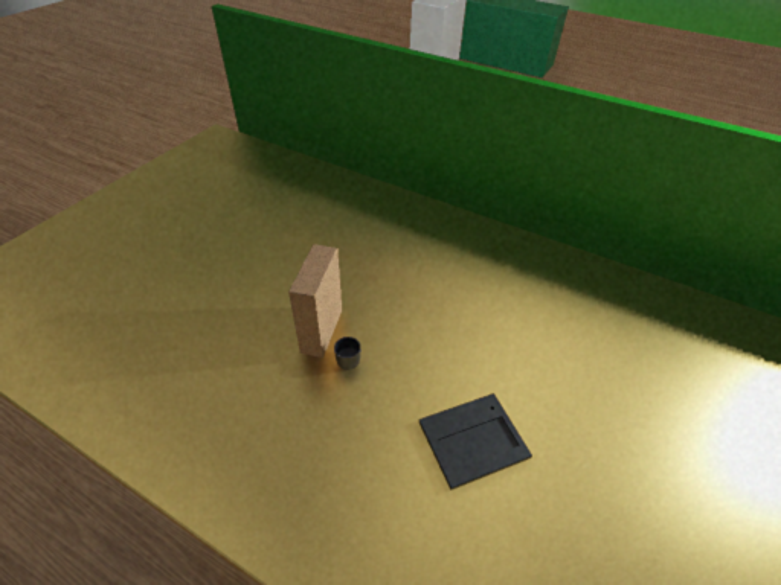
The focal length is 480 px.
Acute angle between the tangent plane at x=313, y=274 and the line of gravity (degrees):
89
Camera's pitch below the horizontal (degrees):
46
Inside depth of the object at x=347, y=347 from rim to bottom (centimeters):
2.3
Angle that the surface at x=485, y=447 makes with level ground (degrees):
1
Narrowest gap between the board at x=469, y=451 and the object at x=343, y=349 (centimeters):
11.6
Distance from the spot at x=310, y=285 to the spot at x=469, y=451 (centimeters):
28.1
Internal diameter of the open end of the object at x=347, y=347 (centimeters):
3.5
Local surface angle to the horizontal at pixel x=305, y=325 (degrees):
90
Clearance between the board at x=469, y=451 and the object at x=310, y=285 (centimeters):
16.3
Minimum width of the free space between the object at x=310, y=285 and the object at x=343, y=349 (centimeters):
1.7
